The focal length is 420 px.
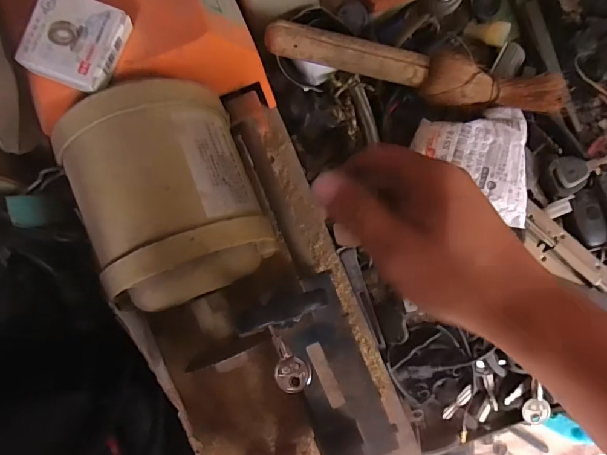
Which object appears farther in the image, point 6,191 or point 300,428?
point 300,428

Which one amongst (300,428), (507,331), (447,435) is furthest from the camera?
(447,435)

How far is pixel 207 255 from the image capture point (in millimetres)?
234

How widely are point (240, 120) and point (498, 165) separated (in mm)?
204

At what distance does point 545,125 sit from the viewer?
0.368 meters

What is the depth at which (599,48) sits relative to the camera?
0.886 meters

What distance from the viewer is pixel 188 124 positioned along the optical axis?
0.805 ft

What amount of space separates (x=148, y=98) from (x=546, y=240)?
0.327 meters

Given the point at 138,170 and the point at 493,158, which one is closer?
the point at 138,170

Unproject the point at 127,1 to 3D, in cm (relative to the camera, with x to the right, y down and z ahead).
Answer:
(-10.0, -12.8, 25.1)

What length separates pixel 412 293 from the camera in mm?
203

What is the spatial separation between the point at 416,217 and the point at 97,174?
17.3cm

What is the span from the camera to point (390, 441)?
0.278 metres

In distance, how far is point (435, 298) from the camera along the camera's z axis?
0.655ft

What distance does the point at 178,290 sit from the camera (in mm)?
244

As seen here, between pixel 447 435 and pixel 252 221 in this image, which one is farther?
pixel 447 435

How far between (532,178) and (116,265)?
335 mm

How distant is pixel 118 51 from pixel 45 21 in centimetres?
4.0

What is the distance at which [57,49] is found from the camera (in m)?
0.236

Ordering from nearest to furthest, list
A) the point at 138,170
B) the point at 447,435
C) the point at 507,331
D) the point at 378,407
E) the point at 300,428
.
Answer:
1. the point at 507,331
2. the point at 138,170
3. the point at 378,407
4. the point at 300,428
5. the point at 447,435

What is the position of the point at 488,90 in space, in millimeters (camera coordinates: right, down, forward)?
(148, -109, 345)

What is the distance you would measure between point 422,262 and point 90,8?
22.0 centimetres

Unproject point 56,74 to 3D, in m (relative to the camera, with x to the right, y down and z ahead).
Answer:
(-0.134, -0.082, 0.237)
